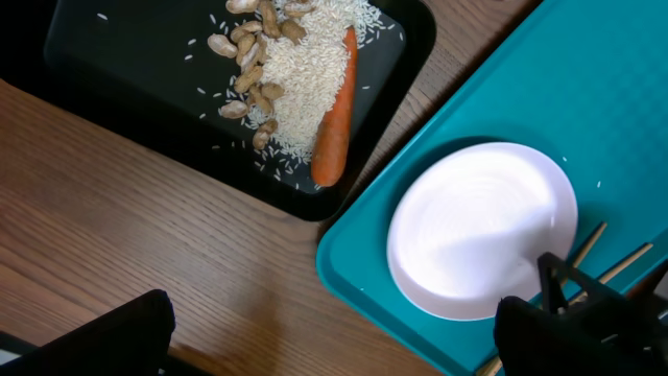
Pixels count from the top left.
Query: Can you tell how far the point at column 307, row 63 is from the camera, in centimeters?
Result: 26.6 cm
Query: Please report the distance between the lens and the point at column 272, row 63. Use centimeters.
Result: 26.7 cm
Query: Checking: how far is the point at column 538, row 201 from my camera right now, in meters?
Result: 0.335 m
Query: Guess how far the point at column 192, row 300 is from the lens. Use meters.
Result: 0.339 m
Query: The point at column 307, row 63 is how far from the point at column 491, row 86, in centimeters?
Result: 16.3 cm
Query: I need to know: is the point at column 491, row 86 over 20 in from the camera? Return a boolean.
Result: false
